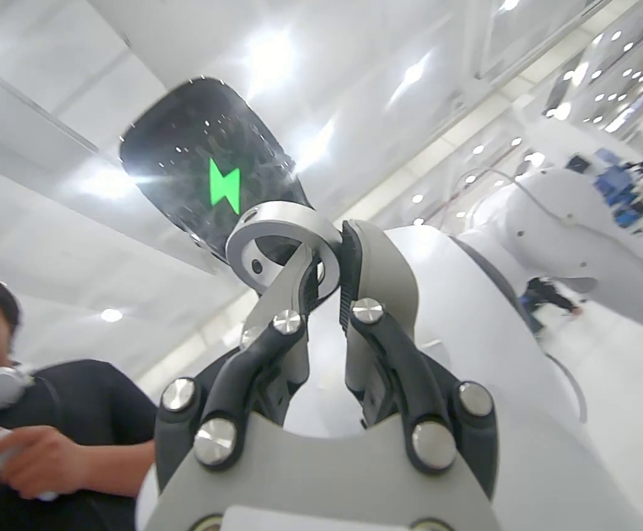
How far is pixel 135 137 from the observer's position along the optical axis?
28.7 centimetres

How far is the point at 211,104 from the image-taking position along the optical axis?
0.282 meters

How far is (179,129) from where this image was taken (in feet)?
0.931

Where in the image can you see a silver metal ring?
(282, 237)

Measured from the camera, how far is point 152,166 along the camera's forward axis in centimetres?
29.4

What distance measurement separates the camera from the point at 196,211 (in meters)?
0.307

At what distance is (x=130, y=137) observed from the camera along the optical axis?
0.289 m

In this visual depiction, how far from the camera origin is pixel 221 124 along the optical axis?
287 millimetres

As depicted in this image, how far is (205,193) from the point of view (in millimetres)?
301

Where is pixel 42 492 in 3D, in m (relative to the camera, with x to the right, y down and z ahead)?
(-0.395, 0.318, 0.449)

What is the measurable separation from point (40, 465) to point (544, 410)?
636mm

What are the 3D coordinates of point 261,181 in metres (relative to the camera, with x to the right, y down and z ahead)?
(-0.066, -0.096, 0.302)
